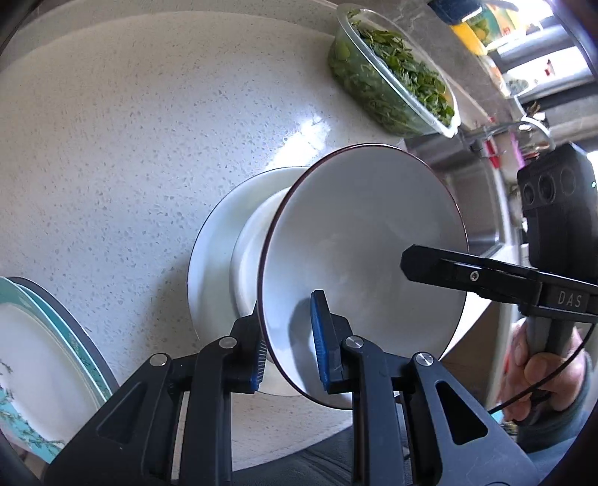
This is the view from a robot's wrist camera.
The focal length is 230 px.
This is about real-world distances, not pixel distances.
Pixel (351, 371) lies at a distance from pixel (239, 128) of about 22.4 cm.
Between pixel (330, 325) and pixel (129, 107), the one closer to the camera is pixel (330, 325).
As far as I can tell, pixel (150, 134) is 16.5 cm from the camera.
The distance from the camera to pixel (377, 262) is 13.5 cm.
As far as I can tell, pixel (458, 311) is 11.9 cm from the camera.
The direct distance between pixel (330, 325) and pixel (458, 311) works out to 10.0 cm.
